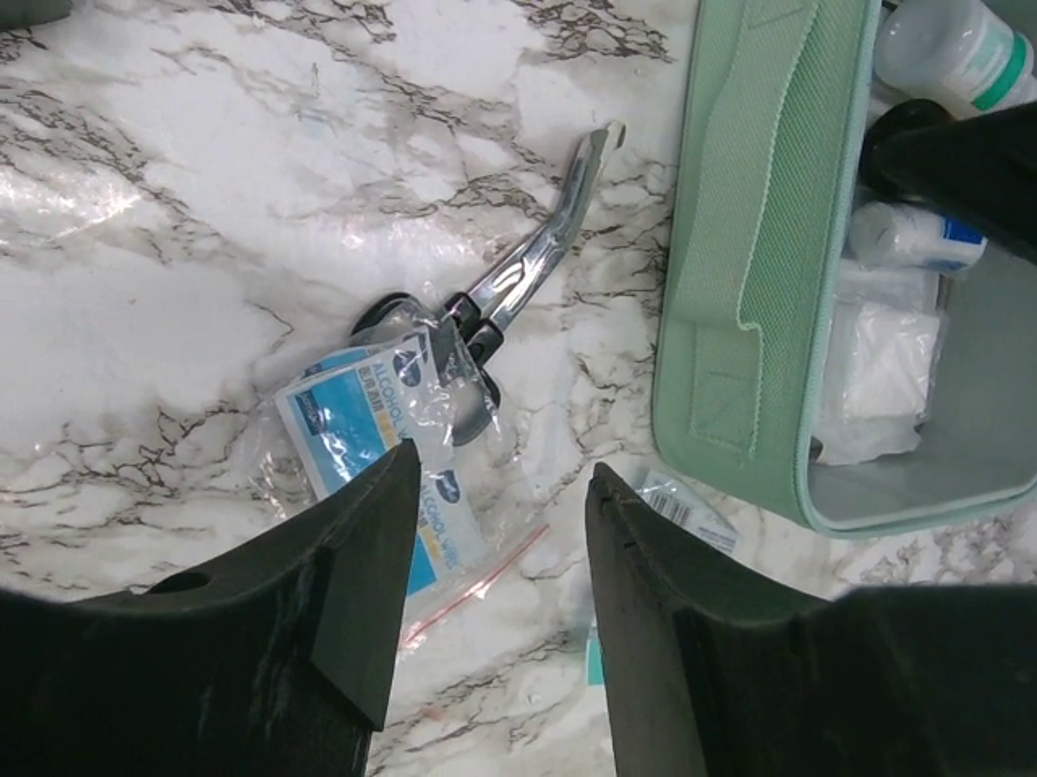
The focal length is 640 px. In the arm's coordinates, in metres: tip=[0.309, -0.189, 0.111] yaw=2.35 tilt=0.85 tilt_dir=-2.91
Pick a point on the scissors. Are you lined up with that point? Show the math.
Scissors: pixel (483, 311)
Going straight down, the gripper lands at: (383, 416)
Gap right in the picture ≈ 0.044 m
Gap up in the picture ≈ 0.034 m
Picture right, in the arm's axes = (cos(yaw), sin(yaw)) = (cos(2.35), sin(2.35)) = (-0.703, 0.711)
Picture up, in the arm's axes = (-sin(yaw), cos(yaw)) = (-0.711, -0.703)
Move = gap right × picture right + gap up × picture up = 0.044 × (-0.703, 0.711) + 0.034 × (-0.711, -0.703) = (-0.055, 0.007) m
Goal = tip + move = (0.309, -0.189) + (-0.055, 0.007) = (0.254, -0.182) m
Length of the move = √((-0.055)² + 0.007²) = 0.055 m
Lined up (within 0.02 m)? 0.055 ≥ 0.02, so no
